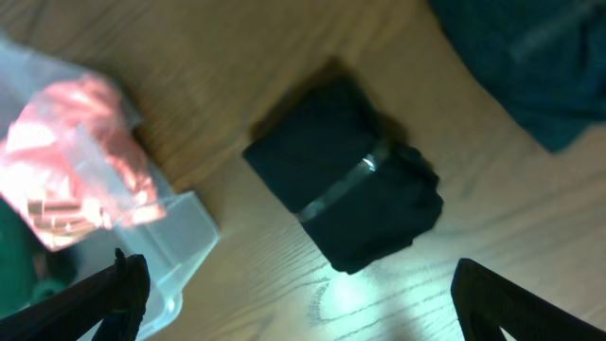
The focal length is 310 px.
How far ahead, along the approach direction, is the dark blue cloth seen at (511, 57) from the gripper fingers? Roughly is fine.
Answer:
~21 cm
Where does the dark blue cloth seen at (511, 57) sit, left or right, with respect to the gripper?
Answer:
right
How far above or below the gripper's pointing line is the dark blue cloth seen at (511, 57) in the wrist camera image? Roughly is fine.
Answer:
5 cm up
